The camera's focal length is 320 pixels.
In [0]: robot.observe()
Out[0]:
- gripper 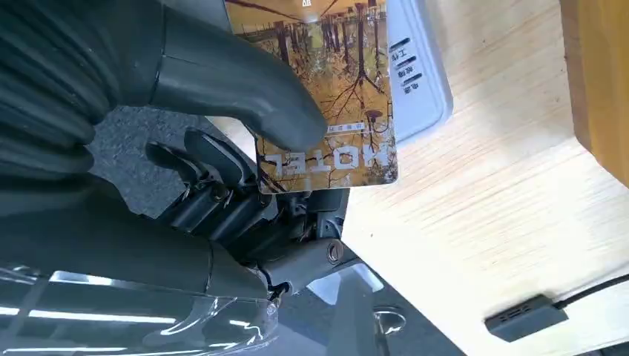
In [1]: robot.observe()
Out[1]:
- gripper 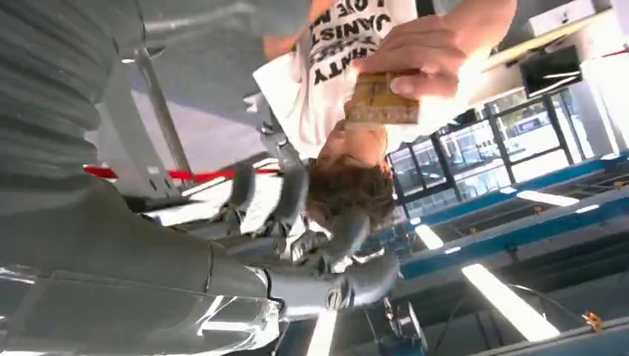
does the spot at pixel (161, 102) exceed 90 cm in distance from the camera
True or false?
True
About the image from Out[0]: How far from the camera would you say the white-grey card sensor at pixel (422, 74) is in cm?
13.8 cm or so.
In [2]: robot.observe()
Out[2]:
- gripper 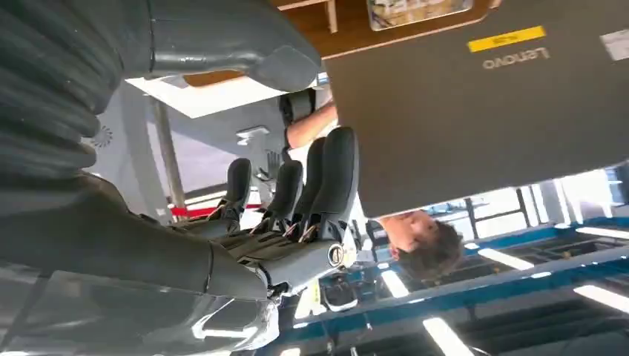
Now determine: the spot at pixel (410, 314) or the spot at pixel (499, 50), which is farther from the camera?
The farther one is the spot at pixel (410, 314).
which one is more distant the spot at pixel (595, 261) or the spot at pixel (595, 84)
The more distant is the spot at pixel (595, 261).
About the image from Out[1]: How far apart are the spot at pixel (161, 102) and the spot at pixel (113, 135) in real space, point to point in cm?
roughly 69.6 cm
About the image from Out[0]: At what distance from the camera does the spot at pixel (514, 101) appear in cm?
Estimated at 18.6 cm.
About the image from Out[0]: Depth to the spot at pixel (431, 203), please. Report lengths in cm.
About 23.6 cm from the camera.
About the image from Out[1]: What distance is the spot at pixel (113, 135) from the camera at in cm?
The camera is 120.8 cm from the spot at pixel (113, 135).
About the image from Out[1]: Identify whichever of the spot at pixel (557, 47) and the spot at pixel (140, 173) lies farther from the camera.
the spot at pixel (557, 47)
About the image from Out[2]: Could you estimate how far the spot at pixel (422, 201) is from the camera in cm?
Somewhere near 28.7 cm.
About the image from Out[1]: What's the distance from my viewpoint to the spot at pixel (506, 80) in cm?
Roughly 248.3 cm.
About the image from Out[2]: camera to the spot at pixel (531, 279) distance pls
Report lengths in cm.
374.7 cm, roughly.
